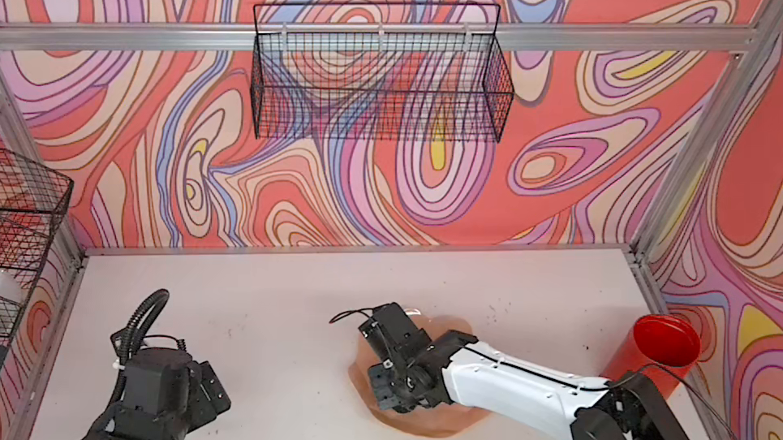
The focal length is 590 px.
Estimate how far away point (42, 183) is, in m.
0.875
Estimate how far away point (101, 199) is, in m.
1.171
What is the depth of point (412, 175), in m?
1.155
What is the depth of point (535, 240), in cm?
127.9
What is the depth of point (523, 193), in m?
1.191
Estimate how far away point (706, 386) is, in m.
1.088
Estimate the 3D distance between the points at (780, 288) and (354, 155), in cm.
72.0
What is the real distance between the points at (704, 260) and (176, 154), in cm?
99.1
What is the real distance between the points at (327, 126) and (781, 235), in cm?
74.1
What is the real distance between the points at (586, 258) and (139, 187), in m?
0.929
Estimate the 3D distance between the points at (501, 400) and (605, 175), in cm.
73.3
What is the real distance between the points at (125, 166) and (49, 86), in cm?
18.4
